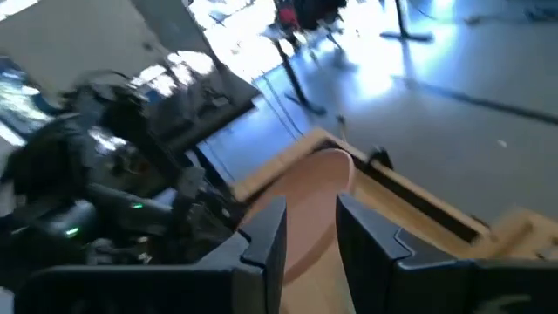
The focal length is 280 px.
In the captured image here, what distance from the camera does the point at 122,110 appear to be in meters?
0.51

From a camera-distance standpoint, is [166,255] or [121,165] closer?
[166,255]

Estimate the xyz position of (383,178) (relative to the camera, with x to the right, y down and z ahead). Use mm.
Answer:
(233, 49, 663)

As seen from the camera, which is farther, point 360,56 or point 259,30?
point 360,56

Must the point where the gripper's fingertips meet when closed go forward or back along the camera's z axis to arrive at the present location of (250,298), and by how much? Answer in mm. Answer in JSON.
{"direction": "back", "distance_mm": 67}

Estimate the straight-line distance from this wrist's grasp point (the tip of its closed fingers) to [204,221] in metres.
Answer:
0.29

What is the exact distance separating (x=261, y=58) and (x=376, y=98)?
1367 mm

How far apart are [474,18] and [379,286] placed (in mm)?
3744

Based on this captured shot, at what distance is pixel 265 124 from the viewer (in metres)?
3.01

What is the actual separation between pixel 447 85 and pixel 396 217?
2.12m

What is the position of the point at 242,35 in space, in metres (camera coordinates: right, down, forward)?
(-0.434, -1.292, 2.980)

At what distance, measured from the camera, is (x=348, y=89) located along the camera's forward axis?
113.47 inches

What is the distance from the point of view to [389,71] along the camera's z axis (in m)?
2.83

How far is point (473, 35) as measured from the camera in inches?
105.00

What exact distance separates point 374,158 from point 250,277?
0.69m

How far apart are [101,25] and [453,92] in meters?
2.37

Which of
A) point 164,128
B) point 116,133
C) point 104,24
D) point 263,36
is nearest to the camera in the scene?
point 116,133

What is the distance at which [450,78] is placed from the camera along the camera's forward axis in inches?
91.72

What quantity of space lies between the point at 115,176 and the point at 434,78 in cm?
248.3

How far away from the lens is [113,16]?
4.713ft

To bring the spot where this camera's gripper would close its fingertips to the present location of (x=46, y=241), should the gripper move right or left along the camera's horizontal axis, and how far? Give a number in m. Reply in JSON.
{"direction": "left", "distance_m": 0.217}

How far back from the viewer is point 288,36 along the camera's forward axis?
8.272 feet

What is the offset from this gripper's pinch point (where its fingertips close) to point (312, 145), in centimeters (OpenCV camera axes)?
(7.9, -5.7, 77.6)

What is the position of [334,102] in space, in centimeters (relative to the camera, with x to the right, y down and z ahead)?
(49.9, -54.3, 279.5)

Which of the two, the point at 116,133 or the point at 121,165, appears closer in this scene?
the point at 116,133

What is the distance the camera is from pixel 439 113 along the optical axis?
206.1cm

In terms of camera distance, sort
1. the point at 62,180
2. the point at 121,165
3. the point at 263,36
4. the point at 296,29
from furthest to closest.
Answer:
1. the point at 263,36
2. the point at 296,29
3. the point at 121,165
4. the point at 62,180
